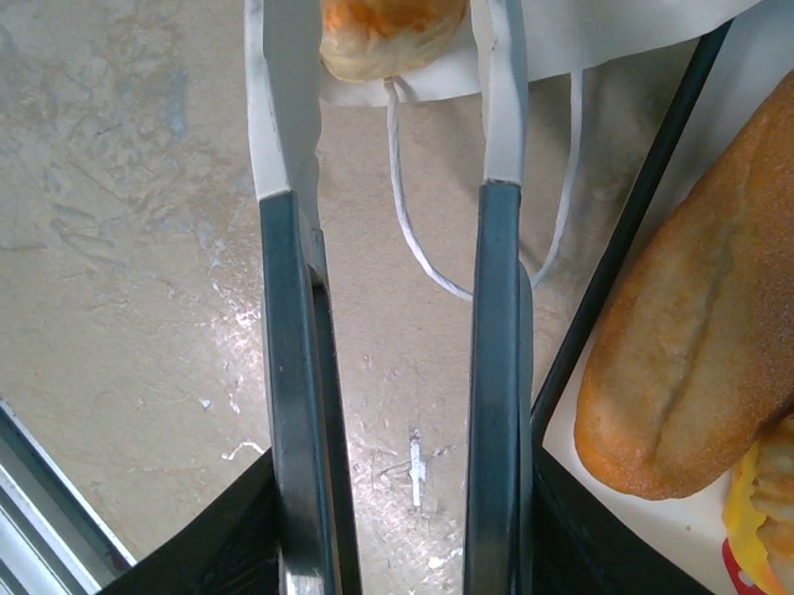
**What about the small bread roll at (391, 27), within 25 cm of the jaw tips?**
yes

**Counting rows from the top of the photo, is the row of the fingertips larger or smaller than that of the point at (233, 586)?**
smaller

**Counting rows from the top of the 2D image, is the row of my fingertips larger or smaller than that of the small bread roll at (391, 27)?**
larger

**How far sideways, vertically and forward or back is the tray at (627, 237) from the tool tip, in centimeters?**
9.0 cm right, then 0.3 cm up, then 11.5 cm forward

